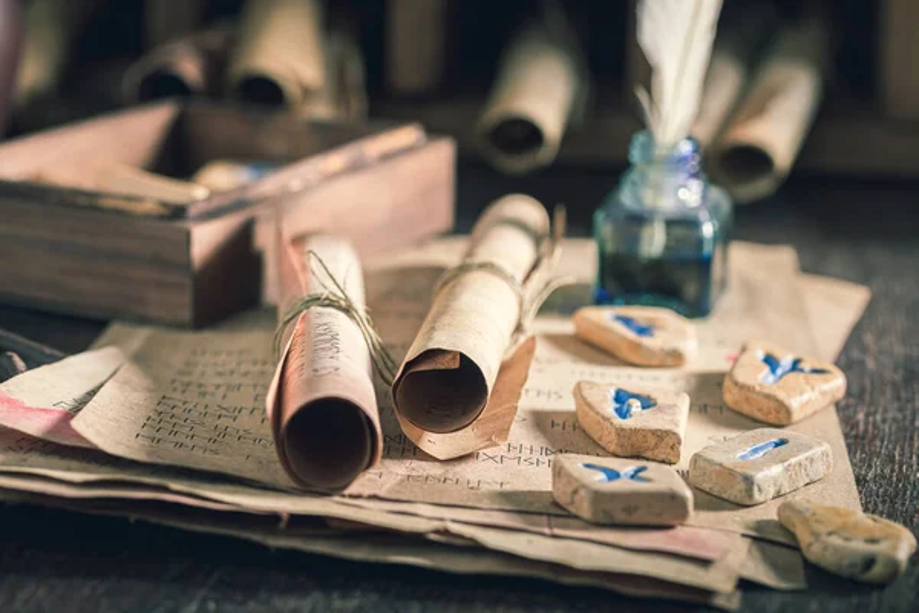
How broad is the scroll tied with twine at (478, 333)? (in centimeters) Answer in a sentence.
The breadth of the scroll tied with twine at (478, 333) is about 3.4 cm.

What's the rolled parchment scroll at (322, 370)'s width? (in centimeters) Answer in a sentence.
The true width of the rolled parchment scroll at (322, 370) is 2.7 cm.

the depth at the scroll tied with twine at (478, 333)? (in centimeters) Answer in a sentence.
Measured from the camera, the scroll tied with twine at (478, 333) is 56.0 cm away.

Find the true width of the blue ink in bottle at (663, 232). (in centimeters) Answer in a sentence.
In reality, the blue ink in bottle at (663, 232) is 4.9 cm wide.

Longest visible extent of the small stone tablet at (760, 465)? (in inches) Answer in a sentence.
In real life, the small stone tablet at (760, 465) is about 1.6 in long.

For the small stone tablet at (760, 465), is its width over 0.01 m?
yes

